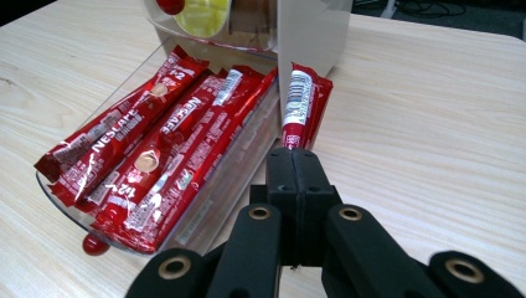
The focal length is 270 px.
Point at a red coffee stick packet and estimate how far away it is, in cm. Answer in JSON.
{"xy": [80, 180], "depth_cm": 17.5}
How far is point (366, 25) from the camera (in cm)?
38.9
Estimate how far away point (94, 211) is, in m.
0.181
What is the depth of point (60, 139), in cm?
29.4
